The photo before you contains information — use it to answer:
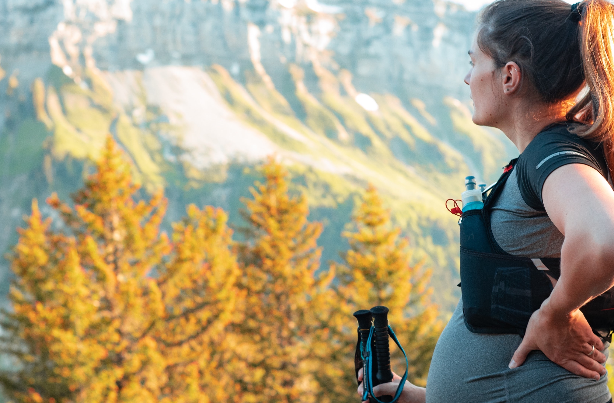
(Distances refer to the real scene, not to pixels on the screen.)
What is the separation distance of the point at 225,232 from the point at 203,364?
951cm

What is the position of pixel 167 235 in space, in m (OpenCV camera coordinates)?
(-4.67, 1.16, 23.08)

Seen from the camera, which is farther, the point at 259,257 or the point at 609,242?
the point at 259,257

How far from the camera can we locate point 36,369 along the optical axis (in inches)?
680

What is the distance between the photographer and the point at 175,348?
24394 mm

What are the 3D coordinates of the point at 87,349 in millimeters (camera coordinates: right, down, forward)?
(-5123, 3510, 16158)

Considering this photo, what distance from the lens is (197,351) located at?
24964 millimetres

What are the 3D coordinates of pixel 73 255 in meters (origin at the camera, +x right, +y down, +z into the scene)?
(-5.90, 1.38, 17.61)

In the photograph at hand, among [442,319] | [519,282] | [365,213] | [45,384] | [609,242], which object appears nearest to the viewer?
[609,242]

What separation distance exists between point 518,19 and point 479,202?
1.58ft

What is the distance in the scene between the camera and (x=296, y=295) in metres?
23.2

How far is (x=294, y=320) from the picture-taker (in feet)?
75.0

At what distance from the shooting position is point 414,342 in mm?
21025

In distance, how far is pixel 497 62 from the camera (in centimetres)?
169

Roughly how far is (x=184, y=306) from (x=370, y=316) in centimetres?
2487

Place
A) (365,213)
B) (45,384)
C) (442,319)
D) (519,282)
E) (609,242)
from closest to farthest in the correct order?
(609,242)
(519,282)
(45,384)
(365,213)
(442,319)

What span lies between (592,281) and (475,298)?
359mm

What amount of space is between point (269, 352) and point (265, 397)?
58.5 inches

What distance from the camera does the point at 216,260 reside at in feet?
96.7

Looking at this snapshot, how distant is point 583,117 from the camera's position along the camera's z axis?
1.62 metres

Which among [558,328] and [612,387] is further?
[612,387]

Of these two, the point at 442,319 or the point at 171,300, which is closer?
the point at 171,300

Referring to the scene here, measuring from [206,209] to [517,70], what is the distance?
3087 centimetres
